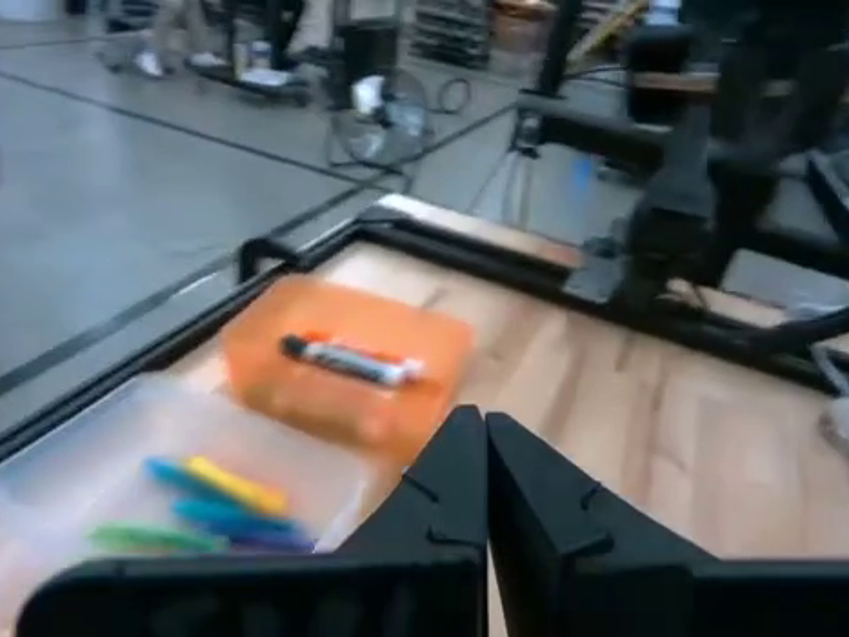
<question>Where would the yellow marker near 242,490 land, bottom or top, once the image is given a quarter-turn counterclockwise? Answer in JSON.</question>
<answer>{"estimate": "bottom"}</answer>
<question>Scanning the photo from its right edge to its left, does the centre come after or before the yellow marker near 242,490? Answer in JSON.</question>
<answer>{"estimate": "before"}</answer>
